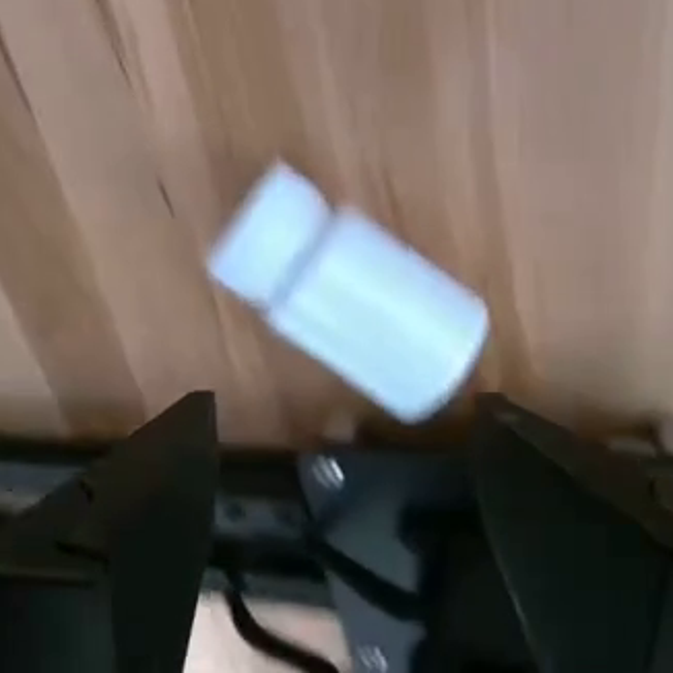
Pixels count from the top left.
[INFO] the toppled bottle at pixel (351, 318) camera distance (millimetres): 169
